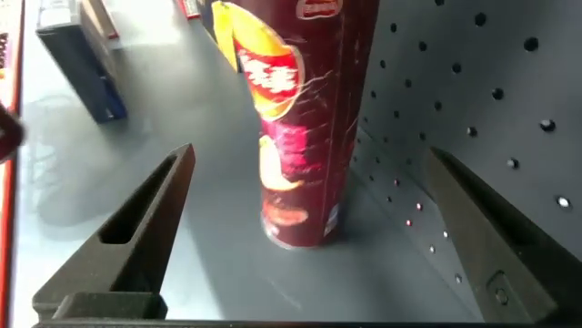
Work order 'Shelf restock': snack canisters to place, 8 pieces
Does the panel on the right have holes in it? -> Yes, many small holes.
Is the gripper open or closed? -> The gripper is open, with its two jaws spread wide apart.
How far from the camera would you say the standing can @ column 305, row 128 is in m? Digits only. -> 0.150
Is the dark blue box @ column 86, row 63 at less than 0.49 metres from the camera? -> yep
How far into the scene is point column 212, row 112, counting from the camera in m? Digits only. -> 0.348
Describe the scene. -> A tall dark red canister with a colourful label stands on a grey metal shelf beside a perforated panel. A dark blue box and a few partly visible items are on the left. Two black gripper jaws reach in from the lower corners.
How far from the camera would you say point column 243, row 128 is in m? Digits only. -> 0.334
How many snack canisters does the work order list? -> The work order lists 8 pieces.
